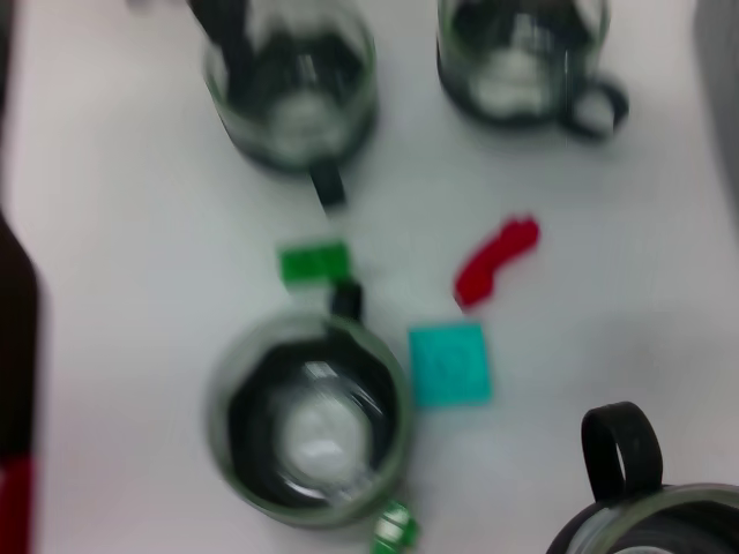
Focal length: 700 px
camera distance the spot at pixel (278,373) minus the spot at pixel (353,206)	-4.8 centimeters.
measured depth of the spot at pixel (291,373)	28.8 centimeters.
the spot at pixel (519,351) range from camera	30.1 centimeters.
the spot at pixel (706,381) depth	29.2 centimeters.
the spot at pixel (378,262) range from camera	32.1 centimeters.
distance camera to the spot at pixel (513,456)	28.5 centimeters.
